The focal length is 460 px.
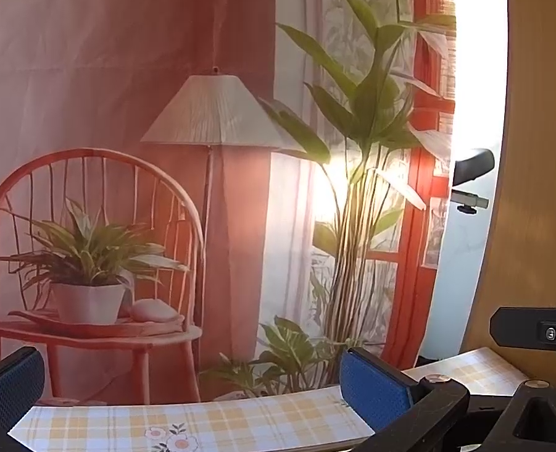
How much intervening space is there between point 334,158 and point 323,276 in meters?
0.228

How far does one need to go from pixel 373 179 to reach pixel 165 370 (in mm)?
552

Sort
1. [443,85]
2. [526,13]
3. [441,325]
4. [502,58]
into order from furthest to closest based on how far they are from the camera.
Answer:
[441,325]
[443,85]
[502,58]
[526,13]

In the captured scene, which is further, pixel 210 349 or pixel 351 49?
pixel 210 349

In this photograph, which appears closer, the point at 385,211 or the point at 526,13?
the point at 526,13

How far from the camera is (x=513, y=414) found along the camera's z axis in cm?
8.0

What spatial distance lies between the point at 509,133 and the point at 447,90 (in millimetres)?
171

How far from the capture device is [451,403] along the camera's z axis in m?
0.089

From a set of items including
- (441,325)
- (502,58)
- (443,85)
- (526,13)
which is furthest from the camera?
(441,325)

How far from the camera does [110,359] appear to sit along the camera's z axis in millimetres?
839

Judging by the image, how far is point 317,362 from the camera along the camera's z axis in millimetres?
944

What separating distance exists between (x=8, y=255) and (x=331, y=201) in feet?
1.983

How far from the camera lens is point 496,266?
0.790 m

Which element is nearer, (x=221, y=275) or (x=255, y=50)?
(x=255, y=50)

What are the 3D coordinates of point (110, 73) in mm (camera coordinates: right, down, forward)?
(-267, -255, 697)

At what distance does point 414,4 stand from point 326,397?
0.713 m

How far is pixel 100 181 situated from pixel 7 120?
19.8cm

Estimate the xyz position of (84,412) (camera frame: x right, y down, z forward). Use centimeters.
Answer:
(-25.4, 25.4, 55.0)

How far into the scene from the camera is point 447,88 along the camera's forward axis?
0.851 metres

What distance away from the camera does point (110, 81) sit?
70.1 cm

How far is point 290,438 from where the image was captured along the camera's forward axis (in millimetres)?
549

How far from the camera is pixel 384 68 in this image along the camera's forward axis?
31.94 inches

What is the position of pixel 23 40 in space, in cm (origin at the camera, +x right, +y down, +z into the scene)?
(-41.0, -31.8, 64.1)
